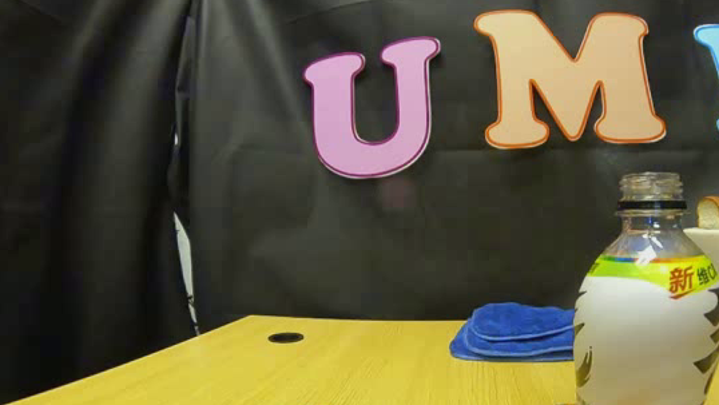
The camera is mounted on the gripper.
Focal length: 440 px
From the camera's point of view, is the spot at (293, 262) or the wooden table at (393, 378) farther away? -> The spot at (293, 262)
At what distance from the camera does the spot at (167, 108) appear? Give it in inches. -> Approximately 32.7 inches
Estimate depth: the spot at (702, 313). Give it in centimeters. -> Approximately 10.3 centimeters
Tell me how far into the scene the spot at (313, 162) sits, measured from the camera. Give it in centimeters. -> Approximately 84.3 centimeters
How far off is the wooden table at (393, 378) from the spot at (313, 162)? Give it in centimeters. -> Approximately 53.5 centimeters
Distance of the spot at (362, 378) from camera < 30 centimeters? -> No
